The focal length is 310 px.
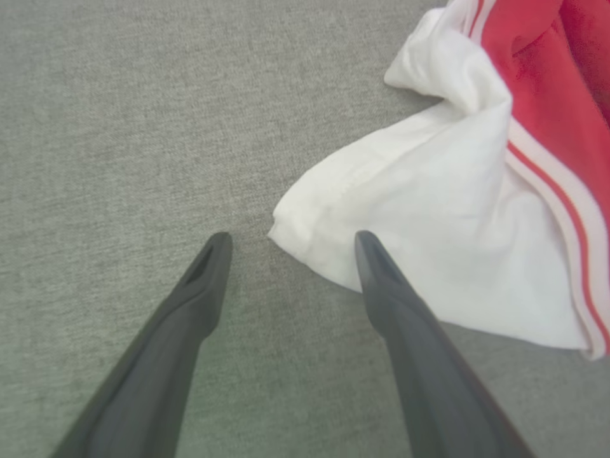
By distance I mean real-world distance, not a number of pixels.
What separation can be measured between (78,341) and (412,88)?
16.0 cm

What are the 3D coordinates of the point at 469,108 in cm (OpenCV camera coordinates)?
(6.0, -4.4, 11.2)

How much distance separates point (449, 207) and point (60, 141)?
15.8cm

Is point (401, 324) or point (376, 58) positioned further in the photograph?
point (376, 58)

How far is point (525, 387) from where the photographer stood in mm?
116

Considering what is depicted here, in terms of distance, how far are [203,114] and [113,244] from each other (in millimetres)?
64

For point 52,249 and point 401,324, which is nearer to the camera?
point 401,324

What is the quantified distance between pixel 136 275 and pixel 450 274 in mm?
116

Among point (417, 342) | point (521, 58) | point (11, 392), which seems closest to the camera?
point (417, 342)

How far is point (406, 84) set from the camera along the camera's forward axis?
5.03 inches

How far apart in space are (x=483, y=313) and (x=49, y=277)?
16.1 cm

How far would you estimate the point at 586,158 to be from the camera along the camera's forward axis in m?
0.114

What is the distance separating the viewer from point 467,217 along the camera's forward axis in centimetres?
10.8

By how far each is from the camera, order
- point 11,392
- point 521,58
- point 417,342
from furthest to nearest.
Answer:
point 521,58
point 11,392
point 417,342

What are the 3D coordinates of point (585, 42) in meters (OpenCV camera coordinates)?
(0.122, -0.081, 0.126)

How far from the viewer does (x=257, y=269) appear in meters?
0.118

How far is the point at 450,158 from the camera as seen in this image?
0.106 metres

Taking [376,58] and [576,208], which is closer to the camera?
[576,208]

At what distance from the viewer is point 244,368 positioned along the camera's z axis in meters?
0.111

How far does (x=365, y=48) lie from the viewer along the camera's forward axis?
0.479ft

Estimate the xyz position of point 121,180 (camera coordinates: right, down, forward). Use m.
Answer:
(-0.074, -0.019, 0.124)

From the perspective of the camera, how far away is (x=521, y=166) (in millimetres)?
120

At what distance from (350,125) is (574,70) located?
0.310 feet
